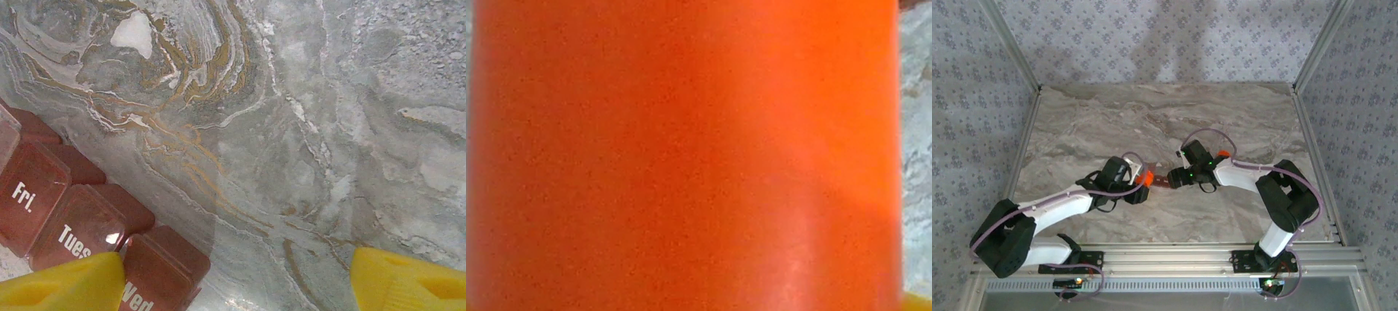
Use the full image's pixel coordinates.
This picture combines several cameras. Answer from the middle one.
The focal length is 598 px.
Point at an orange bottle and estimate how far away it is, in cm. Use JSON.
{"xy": [682, 157], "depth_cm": 5.6}
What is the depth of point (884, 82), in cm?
6.6
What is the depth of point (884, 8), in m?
0.067
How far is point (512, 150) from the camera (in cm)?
6.1
